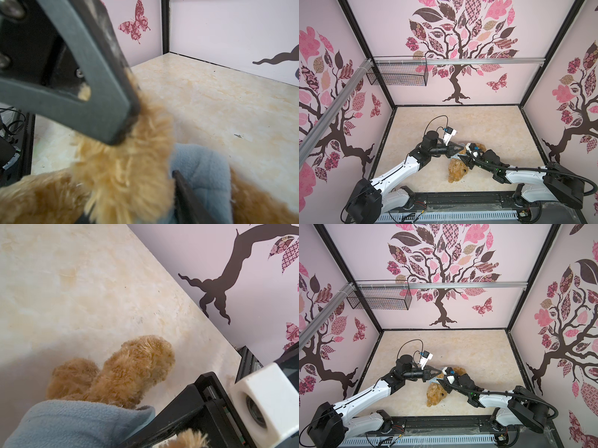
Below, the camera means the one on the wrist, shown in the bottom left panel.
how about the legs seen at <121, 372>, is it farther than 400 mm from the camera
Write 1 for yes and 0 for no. 0
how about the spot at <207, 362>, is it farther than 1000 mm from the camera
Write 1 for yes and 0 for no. 0
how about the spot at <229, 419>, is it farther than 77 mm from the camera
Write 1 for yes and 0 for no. 1
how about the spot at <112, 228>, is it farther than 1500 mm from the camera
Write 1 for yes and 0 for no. 0
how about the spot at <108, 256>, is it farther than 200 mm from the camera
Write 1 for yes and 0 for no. 1
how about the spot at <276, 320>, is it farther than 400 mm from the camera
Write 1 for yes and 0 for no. 1
